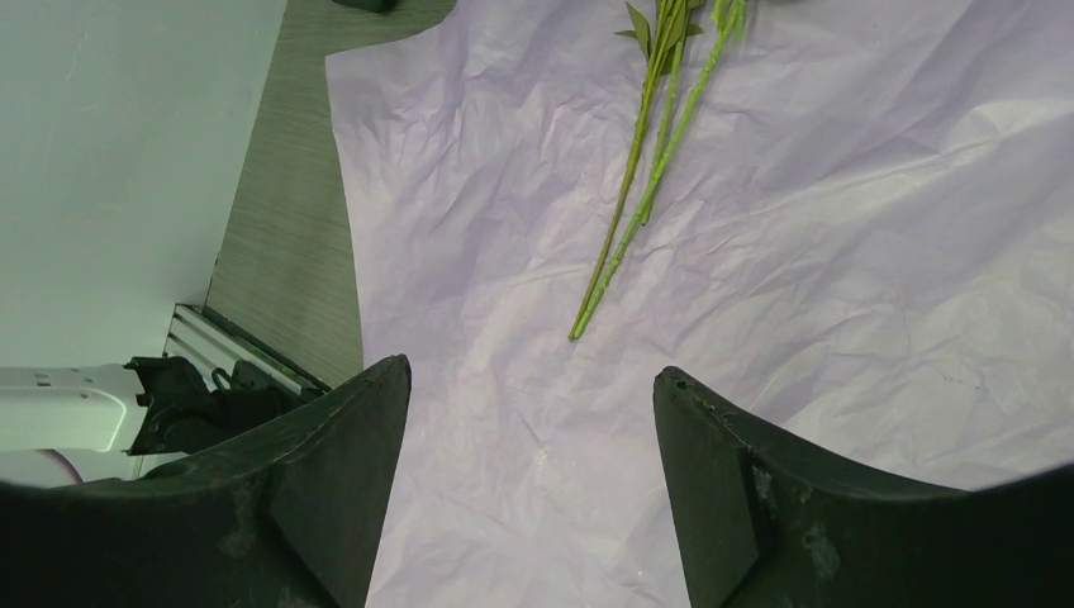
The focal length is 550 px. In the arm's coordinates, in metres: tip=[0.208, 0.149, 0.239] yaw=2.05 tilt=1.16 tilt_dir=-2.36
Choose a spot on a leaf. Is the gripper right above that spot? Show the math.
Leaf: at (642, 38)
Where the gripper would land: (745, 389)
Gap right in the picture: about -0.052 m
Gap up in the picture: about 0.250 m
Picture right, in the arm's axes = (cos(yaw), sin(yaw)) = (cos(2.05), sin(2.05)) = (-0.461, 0.887)
Picture up, in the arm's axes = (-sin(yaw), cos(yaw)) = (-0.887, -0.461)
Move = gap right * picture right + gap up * picture up = -0.052 * (-0.461, 0.887) + 0.250 * (-0.887, -0.461) = (-0.198, -0.161) m
Goal = tip + move = (0.208, 0.149) + (-0.198, -0.161) = (0.010, -0.012) m
Length of the move = sqrt((-0.198)^2 + (-0.161)^2) = 0.255 m
Lined up (within 0.02 m)? 0.255 >= 0.02, so no
